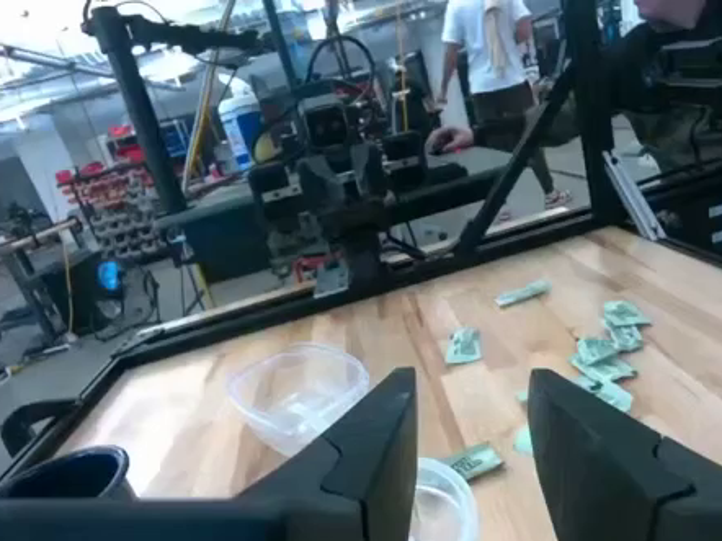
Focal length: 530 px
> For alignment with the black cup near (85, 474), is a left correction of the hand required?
Yes
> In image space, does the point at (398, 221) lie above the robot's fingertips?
Yes.
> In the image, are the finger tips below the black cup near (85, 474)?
No.
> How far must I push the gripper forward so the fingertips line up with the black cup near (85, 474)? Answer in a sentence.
In the pointing direction, the distance still to close between the jaws and the black cup near (85, 474) is 150 mm.
